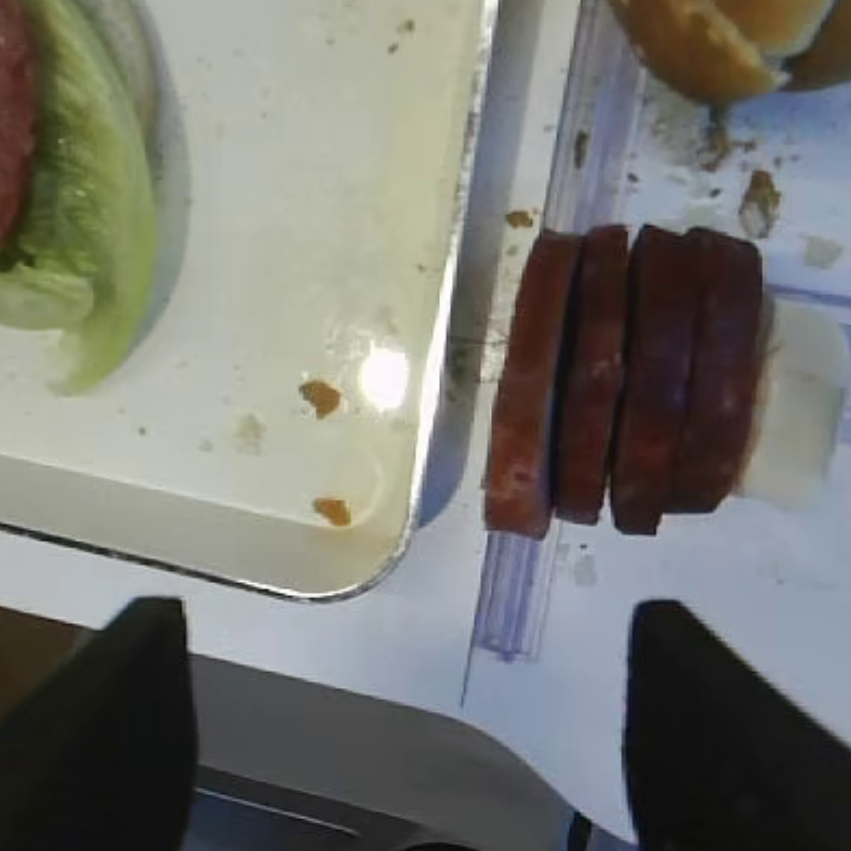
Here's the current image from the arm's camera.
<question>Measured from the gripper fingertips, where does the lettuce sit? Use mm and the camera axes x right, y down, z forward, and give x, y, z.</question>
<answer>(-83, -64, 144)</answer>
